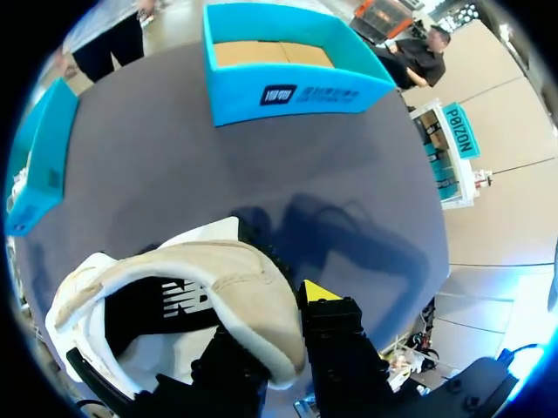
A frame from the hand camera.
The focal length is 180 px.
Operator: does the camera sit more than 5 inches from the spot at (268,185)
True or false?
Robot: True.
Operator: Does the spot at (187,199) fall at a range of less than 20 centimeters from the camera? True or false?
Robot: False.
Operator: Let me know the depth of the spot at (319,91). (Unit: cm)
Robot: 27.6 centimeters.
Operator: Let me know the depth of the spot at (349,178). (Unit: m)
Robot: 0.371 meters.
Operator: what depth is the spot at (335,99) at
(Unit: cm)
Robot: 31.6 centimeters.
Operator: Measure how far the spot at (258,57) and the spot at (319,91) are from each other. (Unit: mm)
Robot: 215 millimeters.
